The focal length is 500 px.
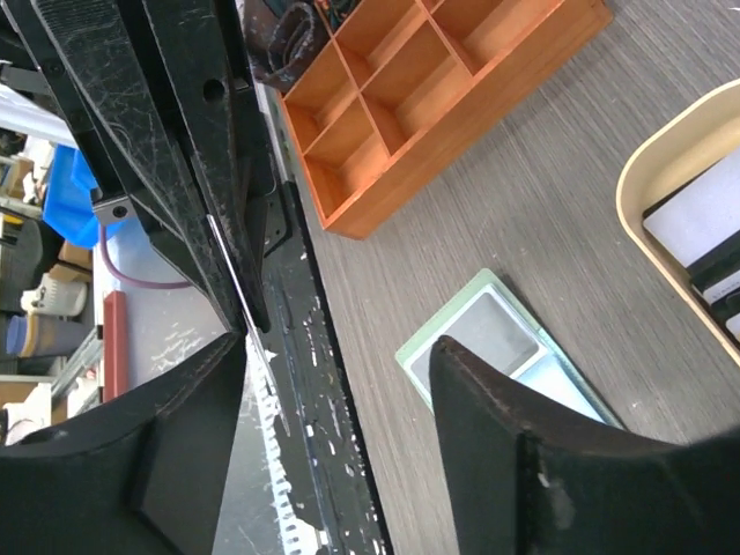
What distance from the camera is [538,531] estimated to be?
6.7cm

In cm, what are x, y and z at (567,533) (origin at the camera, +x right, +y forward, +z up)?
(2.4, 6.1, -3.1)

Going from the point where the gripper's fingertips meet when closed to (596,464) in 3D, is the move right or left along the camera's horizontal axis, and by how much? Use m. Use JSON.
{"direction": "right", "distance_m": 0.034}

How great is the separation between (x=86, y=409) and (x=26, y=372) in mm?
3147

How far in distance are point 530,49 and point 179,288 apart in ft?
1.833

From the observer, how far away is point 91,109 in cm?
16.7

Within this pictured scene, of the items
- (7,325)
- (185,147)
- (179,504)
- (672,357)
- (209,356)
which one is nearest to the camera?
(179,504)

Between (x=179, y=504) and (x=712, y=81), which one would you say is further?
(x=712, y=81)

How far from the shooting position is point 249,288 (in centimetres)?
16.4

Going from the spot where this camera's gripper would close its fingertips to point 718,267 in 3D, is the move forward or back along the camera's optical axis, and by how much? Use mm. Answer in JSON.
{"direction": "forward", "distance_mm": 116}

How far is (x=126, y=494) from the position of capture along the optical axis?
0.066 meters

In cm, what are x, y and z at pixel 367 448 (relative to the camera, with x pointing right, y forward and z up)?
(-0.3, 42.9, -14.7)

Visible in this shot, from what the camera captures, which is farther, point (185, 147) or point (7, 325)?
point (7, 325)

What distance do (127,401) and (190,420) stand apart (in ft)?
0.039

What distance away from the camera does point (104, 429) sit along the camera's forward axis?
0.074 meters

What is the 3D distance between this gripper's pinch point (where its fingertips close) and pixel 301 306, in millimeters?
378

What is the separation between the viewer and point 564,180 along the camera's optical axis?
0.350 m

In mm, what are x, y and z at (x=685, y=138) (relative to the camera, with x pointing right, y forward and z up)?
(171, 280, 76)

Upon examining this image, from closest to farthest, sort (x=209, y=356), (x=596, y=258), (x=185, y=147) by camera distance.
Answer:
(x=209, y=356) → (x=185, y=147) → (x=596, y=258)

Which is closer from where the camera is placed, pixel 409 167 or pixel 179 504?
pixel 179 504

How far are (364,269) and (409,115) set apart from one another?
14.5cm

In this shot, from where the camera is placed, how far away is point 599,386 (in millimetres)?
312

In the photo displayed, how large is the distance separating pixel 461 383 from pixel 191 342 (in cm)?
61.4

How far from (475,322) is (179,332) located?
18.76 inches

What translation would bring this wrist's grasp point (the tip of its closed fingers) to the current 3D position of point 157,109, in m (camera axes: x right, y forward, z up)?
(-0.059, 0.011, 0.075)

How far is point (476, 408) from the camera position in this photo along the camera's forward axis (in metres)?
0.095

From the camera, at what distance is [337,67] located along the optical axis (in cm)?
49.6
